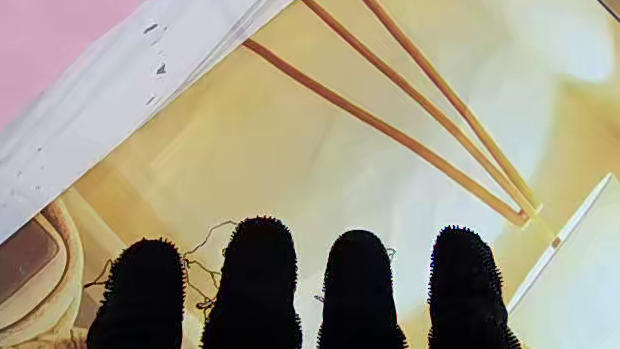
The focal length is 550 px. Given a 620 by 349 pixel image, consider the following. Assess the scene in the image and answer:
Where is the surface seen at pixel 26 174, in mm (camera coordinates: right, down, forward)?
(-204, 0, 404)

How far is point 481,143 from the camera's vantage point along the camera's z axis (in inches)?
23.86

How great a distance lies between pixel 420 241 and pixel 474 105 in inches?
6.92

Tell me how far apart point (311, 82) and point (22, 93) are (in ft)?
1.126

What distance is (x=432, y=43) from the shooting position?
63.5 centimetres

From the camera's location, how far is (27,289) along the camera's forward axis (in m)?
0.496

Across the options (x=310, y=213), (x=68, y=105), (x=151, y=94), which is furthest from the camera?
(x=310, y=213)

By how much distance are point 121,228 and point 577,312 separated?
48.0cm

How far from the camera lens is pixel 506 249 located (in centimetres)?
57.8

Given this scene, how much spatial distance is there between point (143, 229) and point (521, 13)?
1.680 ft

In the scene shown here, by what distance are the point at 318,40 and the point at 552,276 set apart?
366mm

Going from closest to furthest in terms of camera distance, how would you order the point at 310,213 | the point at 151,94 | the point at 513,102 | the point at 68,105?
1. the point at 68,105
2. the point at 151,94
3. the point at 310,213
4. the point at 513,102

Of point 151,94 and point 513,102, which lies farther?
point 513,102

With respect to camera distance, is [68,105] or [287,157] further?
[287,157]

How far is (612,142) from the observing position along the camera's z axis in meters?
0.643

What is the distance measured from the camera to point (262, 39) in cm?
60.8

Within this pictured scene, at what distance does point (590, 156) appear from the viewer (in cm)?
63.1

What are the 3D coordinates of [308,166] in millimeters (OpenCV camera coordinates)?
(-1, -8, 568)

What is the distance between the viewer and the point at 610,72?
67.5 centimetres

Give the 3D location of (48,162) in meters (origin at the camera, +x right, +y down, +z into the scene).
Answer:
(-0.197, -0.009, 0.423)

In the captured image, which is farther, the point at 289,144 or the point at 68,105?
the point at 289,144

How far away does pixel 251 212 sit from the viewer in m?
0.544

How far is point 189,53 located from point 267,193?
15.9 cm
